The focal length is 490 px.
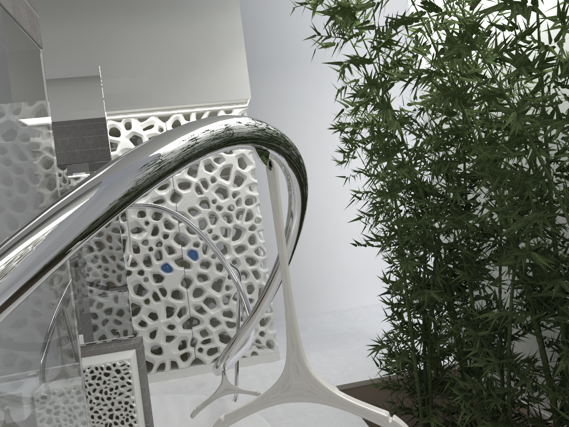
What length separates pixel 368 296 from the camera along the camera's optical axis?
857 centimetres

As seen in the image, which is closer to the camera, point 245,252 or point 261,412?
point 261,412

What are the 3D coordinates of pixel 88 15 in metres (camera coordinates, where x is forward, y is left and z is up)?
(5.34, 2.12, 2.14)

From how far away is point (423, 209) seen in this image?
3.62 m

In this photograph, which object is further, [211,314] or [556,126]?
[211,314]

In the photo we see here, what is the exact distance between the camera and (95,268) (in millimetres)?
3547

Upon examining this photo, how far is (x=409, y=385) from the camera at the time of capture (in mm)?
3541

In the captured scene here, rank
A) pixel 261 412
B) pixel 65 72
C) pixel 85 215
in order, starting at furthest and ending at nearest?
pixel 261 412 → pixel 65 72 → pixel 85 215

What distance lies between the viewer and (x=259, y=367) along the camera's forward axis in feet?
19.1

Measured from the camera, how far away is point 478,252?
3.42 metres

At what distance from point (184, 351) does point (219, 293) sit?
0.78 m

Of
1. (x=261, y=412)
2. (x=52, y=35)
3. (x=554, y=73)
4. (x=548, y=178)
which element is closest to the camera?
(x=554, y=73)

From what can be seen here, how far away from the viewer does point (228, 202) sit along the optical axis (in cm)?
595

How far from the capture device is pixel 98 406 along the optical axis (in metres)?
3.17

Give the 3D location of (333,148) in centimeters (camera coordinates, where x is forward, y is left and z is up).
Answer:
(852, -85, 112)

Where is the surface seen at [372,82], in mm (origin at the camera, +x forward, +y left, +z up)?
(2860, -508, 759)

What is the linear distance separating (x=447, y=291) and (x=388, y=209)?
62.2 inches

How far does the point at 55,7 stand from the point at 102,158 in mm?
2745

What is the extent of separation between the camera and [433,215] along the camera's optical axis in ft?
10.7

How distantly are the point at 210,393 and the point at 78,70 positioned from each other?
339 cm

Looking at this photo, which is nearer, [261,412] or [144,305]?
[261,412]

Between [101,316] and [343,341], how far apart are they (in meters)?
3.72

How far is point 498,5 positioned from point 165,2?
4316 mm
